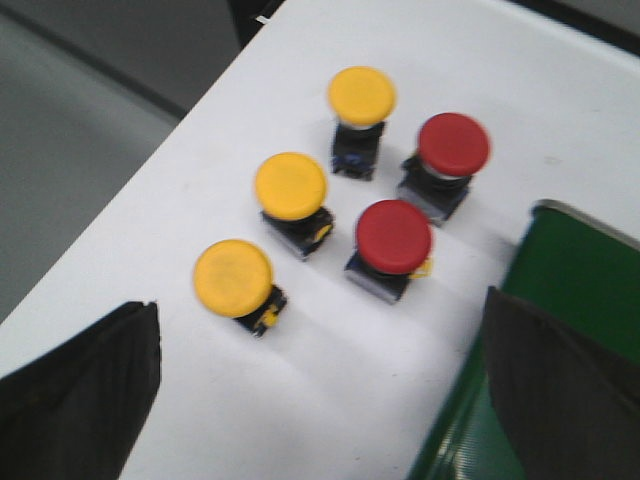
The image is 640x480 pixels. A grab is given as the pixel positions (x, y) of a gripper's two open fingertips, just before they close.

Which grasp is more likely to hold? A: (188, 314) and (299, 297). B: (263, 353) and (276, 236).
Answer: A

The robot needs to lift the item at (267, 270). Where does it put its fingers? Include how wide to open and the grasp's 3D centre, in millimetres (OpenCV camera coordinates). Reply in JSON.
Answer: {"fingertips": [[193, 324], [289, 259]], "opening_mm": 59, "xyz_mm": [-41, 39, 259]}

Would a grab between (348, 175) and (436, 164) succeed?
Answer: No

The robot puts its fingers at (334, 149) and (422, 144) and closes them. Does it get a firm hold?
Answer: No

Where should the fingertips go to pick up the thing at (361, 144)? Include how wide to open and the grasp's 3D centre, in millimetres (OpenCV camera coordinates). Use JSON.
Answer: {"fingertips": [[309, 118], [408, 127]], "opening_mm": 60, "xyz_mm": [23, -57, 296]}

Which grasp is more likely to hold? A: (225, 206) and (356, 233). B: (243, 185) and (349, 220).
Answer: B

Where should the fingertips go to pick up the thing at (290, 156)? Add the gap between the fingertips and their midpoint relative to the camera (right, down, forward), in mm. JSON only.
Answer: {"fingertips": [[240, 214], [344, 197]], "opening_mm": 59, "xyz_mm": [-16, -6, 275]}

